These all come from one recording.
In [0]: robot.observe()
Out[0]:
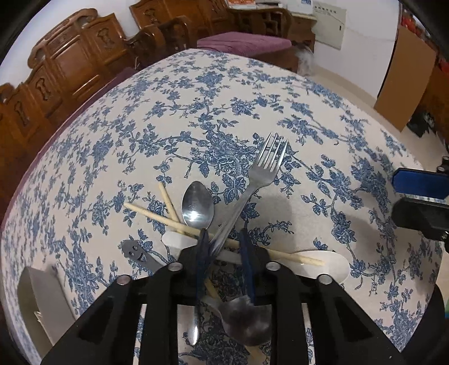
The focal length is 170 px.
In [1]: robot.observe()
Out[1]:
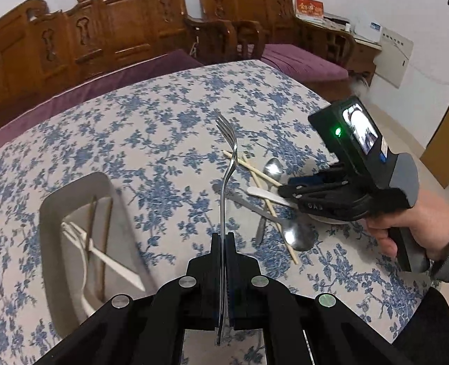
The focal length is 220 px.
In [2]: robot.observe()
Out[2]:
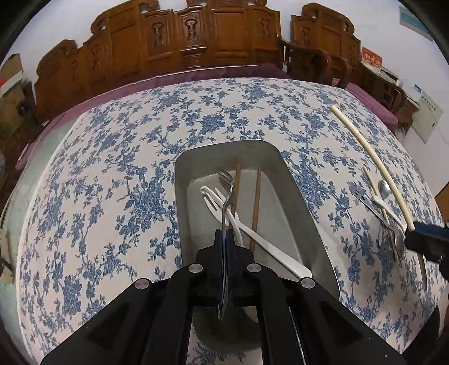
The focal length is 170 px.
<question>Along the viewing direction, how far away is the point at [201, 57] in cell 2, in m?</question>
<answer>0.860</answer>
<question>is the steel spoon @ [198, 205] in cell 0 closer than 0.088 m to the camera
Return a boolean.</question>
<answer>false</answer>
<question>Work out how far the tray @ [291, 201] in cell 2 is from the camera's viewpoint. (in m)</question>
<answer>0.189</answer>
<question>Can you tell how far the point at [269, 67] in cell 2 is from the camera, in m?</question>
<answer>0.873</answer>
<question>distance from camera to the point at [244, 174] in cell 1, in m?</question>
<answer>0.333</answer>
